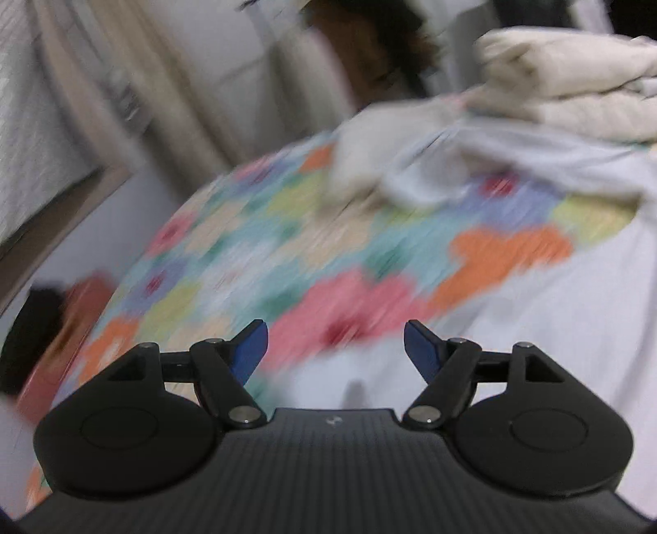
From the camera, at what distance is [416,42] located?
779 millimetres

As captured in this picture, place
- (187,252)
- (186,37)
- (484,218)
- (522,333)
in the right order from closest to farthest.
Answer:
(522,333)
(484,218)
(187,252)
(186,37)

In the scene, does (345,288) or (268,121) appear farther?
(268,121)

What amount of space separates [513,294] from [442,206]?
0.152 meters

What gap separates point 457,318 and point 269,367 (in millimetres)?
170

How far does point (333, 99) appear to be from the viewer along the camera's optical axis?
0.876 metres

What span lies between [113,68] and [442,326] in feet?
4.316

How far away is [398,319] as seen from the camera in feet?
0.833

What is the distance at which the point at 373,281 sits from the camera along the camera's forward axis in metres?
0.301

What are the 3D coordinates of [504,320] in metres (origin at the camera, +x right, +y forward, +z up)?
(0.130, 0.203, -0.048)

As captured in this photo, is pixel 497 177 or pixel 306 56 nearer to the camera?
pixel 497 177

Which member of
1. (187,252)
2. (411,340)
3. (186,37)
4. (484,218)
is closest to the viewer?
(411,340)

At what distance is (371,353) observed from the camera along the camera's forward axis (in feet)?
0.766

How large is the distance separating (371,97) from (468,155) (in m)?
0.718

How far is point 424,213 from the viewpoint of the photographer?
1.127 feet

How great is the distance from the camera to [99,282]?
59.0cm

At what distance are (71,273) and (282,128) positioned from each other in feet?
3.485

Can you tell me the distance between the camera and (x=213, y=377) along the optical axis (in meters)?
0.076

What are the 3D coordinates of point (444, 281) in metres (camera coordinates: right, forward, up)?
(0.100, 0.263, -0.022)

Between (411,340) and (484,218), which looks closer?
(411,340)

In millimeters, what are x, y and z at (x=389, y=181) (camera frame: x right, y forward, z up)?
(71, 371, 93)

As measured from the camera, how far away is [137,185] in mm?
1088

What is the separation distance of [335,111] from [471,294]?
82.8 centimetres
